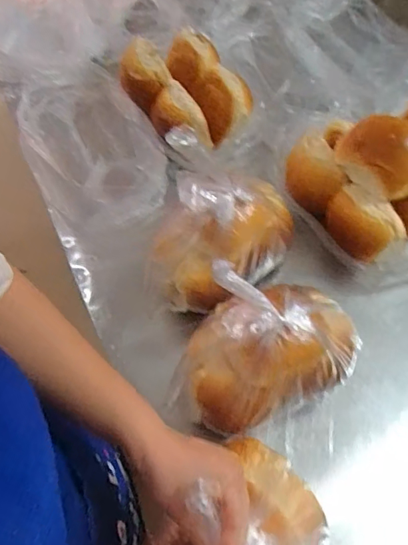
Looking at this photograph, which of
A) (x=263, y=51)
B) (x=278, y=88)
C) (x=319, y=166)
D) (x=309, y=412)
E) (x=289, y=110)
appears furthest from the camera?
(x=263, y=51)

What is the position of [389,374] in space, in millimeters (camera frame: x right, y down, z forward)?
(277, 152, 724)

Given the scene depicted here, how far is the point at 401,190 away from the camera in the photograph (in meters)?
0.683

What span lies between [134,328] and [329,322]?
11.96 inches

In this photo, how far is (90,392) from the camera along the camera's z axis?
44.0cm

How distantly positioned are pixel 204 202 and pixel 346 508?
0.440 meters

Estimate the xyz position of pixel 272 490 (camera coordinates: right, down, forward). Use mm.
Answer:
(71, 226, 505)

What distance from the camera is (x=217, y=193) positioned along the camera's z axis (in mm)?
614

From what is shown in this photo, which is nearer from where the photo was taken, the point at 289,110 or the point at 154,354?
the point at 154,354

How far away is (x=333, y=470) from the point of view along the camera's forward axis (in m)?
0.660

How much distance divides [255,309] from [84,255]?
1.234ft

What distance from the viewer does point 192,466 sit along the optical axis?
1.360ft

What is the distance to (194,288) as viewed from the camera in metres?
0.660

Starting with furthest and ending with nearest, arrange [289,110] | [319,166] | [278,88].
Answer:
1. [278,88]
2. [289,110]
3. [319,166]

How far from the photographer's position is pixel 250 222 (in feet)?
2.073

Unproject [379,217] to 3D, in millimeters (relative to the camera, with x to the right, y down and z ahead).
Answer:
(257, -81, 705)

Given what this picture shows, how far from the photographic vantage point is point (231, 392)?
22.68 inches

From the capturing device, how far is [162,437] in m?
0.426

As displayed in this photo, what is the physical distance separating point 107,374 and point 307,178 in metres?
0.494

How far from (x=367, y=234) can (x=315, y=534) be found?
0.414m

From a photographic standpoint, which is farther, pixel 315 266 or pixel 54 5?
pixel 54 5

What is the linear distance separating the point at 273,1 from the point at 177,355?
0.778 m
